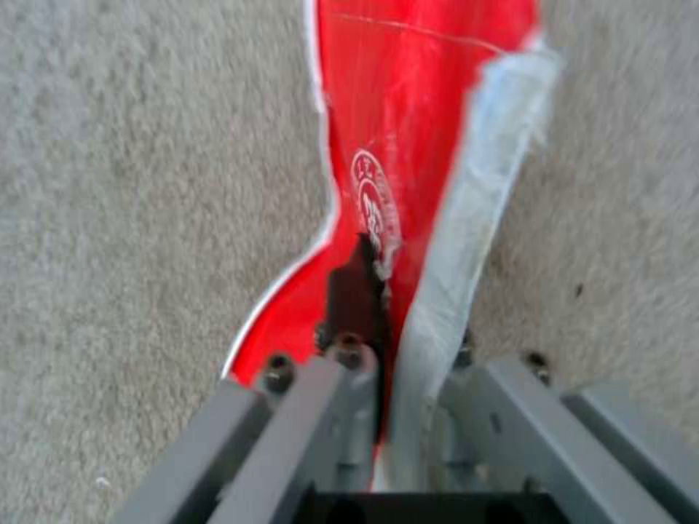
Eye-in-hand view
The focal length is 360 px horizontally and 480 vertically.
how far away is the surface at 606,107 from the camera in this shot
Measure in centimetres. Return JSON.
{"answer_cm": 13.5}
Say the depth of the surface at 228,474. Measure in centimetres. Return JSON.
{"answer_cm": 6.6}
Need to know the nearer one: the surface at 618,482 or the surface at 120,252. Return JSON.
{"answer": "surface at 618,482"}
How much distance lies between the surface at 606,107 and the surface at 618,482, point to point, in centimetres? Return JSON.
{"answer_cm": 12.0}
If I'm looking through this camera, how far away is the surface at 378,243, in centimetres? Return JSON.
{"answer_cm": 12.7}
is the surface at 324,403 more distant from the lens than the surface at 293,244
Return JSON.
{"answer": false}
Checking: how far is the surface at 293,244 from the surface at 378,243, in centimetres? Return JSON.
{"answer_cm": 5.5}
